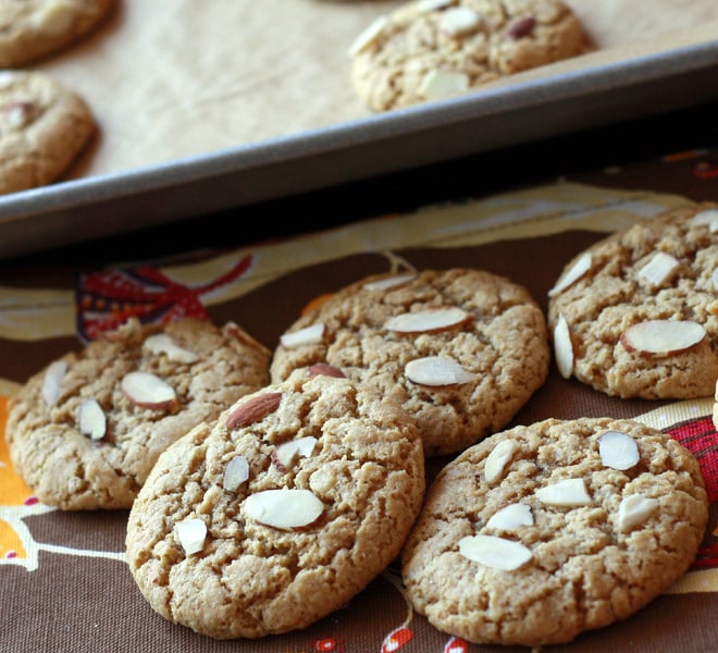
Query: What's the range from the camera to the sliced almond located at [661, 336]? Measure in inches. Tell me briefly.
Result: The sliced almond located at [661, 336] sits about 12.6 in away.
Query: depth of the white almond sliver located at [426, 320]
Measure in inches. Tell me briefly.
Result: Roughly 13.4 in.
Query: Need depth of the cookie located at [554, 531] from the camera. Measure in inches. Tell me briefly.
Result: The depth is 11.3 in.
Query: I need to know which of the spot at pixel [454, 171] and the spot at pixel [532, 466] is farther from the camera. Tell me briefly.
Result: Looks like the spot at pixel [454, 171].
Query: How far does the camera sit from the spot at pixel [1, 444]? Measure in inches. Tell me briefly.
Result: Estimated at 14.2 in.
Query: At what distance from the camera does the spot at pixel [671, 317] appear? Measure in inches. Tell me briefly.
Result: Its depth is about 12.7 in.
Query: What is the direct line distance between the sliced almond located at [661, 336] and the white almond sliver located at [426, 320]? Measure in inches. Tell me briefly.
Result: Best guess: 2.3 in.
